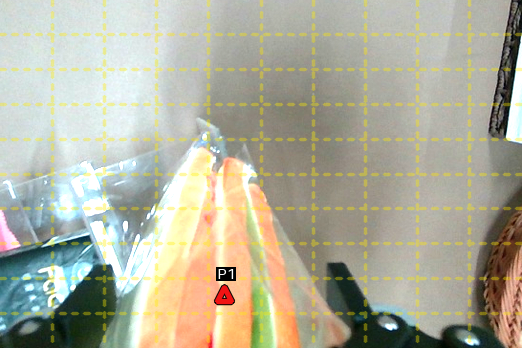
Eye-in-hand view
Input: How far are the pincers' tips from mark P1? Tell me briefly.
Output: Something like 1.9 centimeters.
